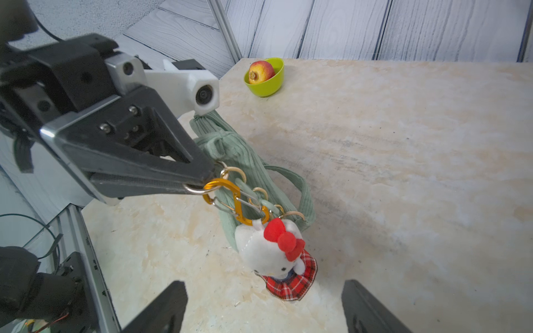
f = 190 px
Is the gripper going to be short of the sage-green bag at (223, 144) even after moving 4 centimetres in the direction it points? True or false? True
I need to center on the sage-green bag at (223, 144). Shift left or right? Left
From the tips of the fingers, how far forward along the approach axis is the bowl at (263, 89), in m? 0.428 metres
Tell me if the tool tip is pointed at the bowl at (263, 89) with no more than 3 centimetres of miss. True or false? False
